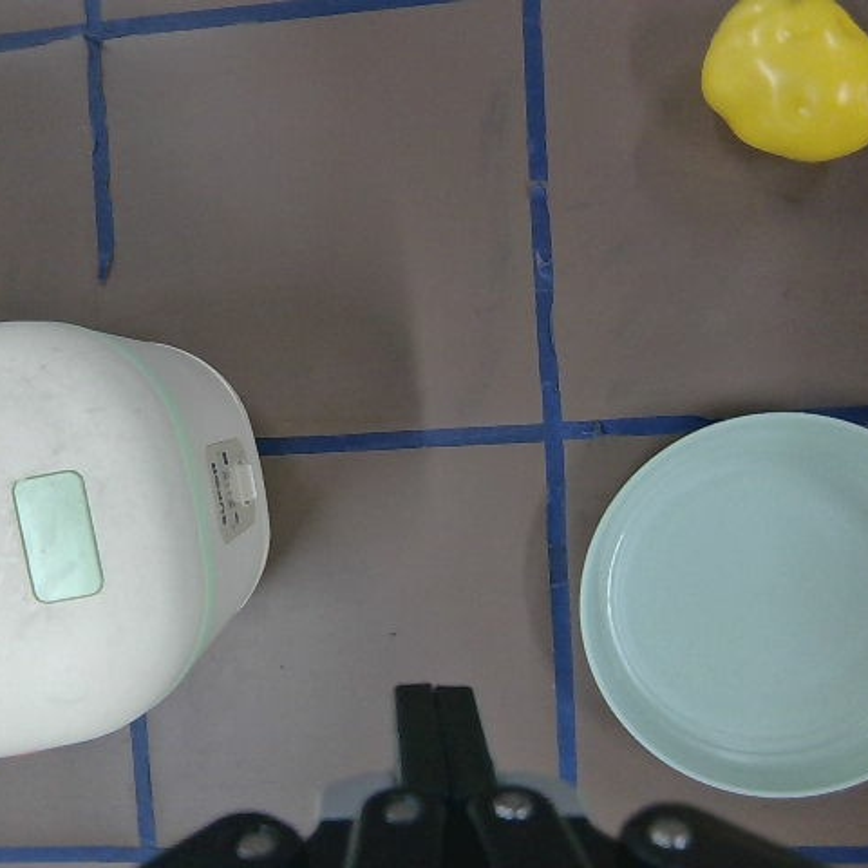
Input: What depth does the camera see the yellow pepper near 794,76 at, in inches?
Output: About 16 inches
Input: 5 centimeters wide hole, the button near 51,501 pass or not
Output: Yes
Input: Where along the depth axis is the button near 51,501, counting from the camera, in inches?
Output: About 12 inches
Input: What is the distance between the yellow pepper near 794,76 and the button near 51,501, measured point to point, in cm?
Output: About 38 centimeters
